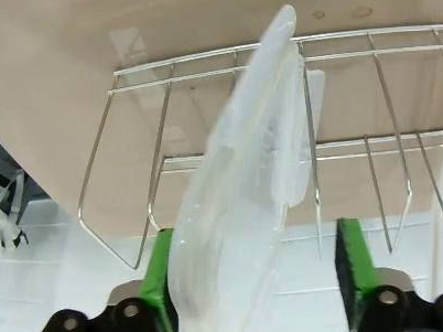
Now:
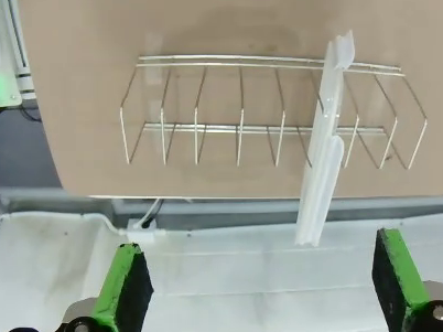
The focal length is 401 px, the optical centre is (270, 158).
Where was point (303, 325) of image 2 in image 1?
[411, 266]
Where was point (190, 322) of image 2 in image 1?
[289, 273]
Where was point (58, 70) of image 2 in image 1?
[10, 111]
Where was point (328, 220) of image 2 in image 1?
hidden
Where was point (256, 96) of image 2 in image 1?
[341, 98]
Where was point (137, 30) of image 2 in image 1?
[93, 29]
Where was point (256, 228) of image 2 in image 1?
hidden
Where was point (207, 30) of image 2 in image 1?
[222, 1]
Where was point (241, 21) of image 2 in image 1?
out of view
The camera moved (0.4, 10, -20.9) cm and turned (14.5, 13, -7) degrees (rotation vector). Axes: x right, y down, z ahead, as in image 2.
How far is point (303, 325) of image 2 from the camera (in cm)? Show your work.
Same point in image 1: (411, 266)
Lens distortion: too large to triangulate
Depth: about 145.6 cm
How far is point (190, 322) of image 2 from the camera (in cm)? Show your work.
Same point in image 1: (289, 273)
Lens distortion: too large to triangulate
Depth: about 143.5 cm
